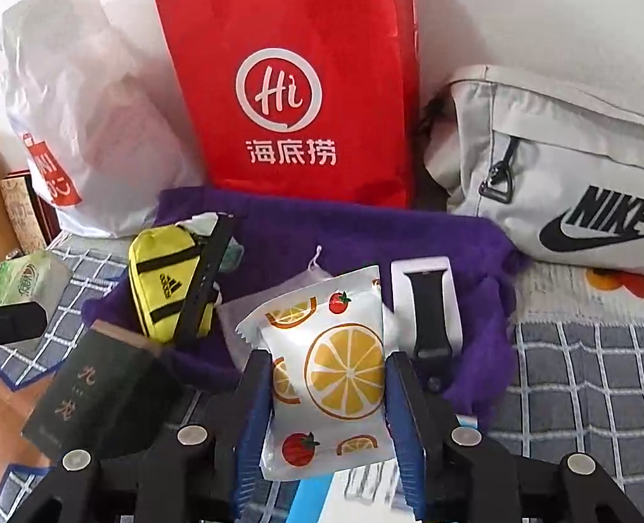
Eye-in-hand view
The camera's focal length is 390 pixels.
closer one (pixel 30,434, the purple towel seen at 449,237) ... pixel 30,434
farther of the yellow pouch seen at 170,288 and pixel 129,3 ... pixel 129,3
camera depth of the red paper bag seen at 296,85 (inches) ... 12.8
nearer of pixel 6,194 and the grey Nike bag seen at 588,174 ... grey Nike bag seen at 588,174
